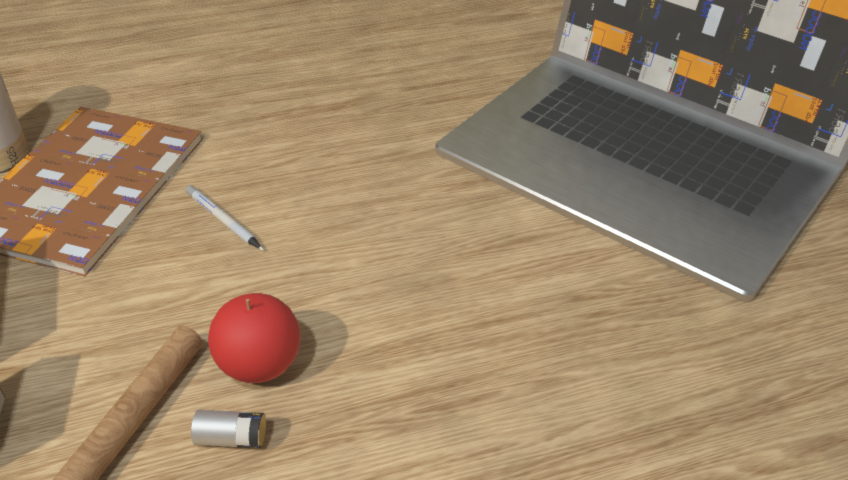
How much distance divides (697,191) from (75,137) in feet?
2.12

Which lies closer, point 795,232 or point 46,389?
point 46,389

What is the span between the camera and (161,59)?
1056mm

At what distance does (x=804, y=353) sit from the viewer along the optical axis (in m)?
0.72

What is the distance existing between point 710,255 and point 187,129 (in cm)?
55.2

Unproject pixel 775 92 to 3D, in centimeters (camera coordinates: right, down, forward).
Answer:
(36.8, -15.4, 90.2)

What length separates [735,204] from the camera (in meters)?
0.84

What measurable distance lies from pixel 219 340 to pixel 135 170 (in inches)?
11.73

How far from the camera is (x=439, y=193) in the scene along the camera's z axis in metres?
0.87

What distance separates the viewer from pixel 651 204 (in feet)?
2.76

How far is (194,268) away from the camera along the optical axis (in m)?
0.79

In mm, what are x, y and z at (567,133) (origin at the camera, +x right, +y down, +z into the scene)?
(154, -115, 927)

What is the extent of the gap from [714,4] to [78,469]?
0.75m

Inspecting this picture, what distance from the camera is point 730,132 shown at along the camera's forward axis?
3.054 feet

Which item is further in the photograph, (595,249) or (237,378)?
(595,249)

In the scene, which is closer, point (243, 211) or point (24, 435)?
point (24, 435)

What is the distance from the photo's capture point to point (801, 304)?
0.76m
